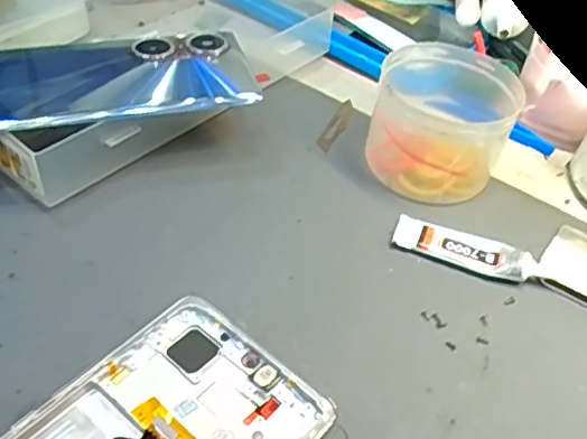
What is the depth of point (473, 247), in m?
0.263
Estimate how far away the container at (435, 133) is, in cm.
29.7
